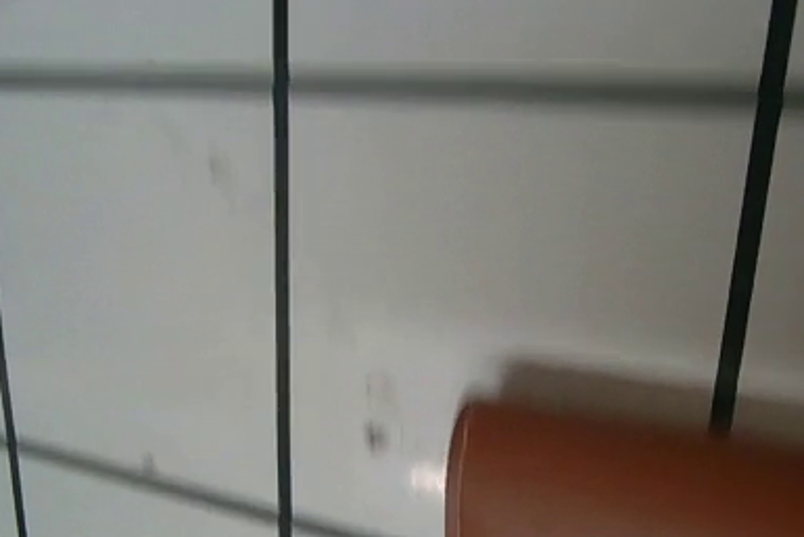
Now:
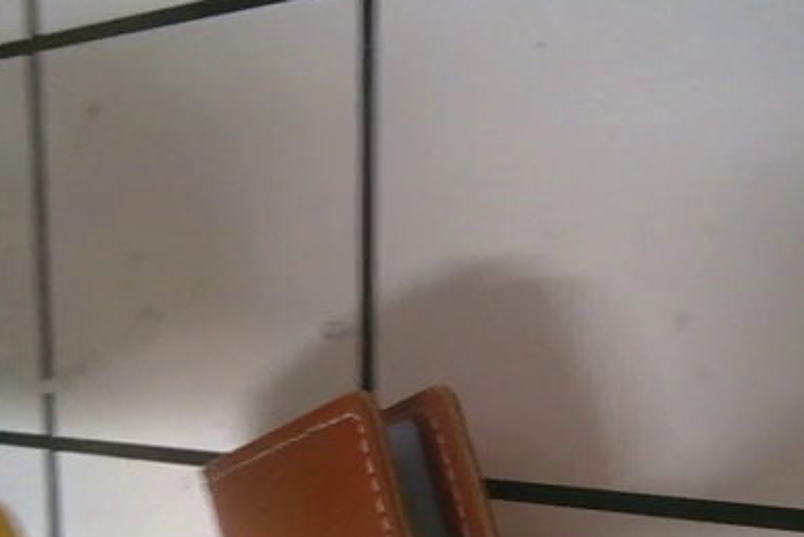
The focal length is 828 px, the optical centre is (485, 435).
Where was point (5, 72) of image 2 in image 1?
out of view
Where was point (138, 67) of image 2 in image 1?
out of view
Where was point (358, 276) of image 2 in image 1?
out of view
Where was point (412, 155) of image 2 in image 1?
out of view
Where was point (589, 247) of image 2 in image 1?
out of view
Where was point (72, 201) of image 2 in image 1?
out of view
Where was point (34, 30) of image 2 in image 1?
out of view
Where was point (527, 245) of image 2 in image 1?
out of view
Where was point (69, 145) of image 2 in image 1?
out of view
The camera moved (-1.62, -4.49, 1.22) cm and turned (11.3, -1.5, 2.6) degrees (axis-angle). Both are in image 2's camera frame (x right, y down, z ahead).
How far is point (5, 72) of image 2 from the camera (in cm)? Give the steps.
Match in image 1: out of view, so can't triangulate
Estimated depth ≈ 21.0 cm
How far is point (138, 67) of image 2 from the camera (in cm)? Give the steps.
Match in image 1: out of view, so can't triangulate
Estimated depth ≈ 19.0 cm
